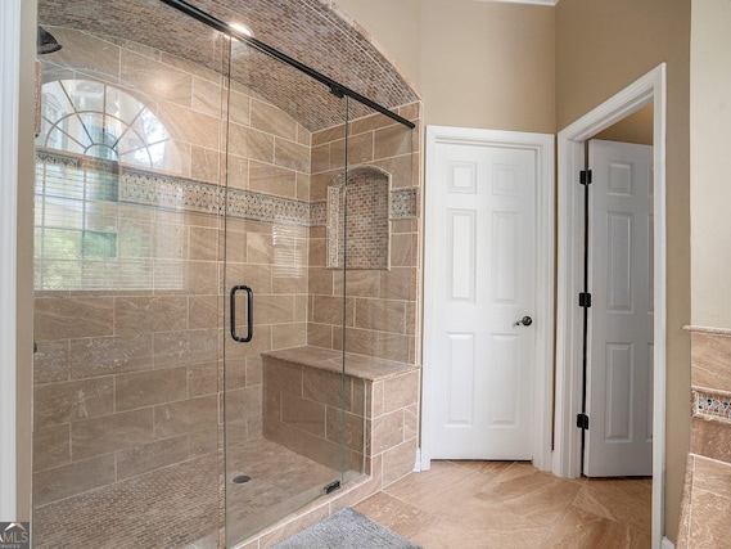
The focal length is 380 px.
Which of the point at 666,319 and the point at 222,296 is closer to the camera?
the point at 666,319

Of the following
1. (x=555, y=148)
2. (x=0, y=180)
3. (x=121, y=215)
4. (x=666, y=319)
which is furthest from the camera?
(x=555, y=148)

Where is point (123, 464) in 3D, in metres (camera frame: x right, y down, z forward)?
(-1.29, 1.01, 1.99)

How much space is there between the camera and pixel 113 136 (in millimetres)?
2023

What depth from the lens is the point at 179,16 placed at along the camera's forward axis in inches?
74.9

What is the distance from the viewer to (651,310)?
2375mm

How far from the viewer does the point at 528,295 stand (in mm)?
2482

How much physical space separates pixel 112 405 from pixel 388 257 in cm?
180

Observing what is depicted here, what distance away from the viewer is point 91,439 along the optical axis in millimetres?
1920

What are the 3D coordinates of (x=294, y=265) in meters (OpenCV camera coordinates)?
(-0.45, -0.06, 2.39)

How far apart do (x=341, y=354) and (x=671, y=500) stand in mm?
1706

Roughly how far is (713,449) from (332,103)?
244cm

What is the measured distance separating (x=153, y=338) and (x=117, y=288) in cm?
34

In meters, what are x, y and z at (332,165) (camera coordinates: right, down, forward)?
(-0.22, -0.72, 2.49)

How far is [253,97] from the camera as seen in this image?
2204 mm

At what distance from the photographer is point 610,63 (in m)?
2.00

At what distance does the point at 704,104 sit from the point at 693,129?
0.29ft

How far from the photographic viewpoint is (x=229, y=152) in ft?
6.97

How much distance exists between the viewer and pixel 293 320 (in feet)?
7.86

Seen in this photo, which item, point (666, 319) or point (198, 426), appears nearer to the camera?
point (666, 319)

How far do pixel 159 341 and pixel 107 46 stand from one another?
162 cm

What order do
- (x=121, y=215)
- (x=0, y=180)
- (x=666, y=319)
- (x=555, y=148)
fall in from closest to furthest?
(x=0, y=180) < (x=666, y=319) < (x=121, y=215) < (x=555, y=148)

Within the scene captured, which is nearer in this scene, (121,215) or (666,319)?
(666,319)
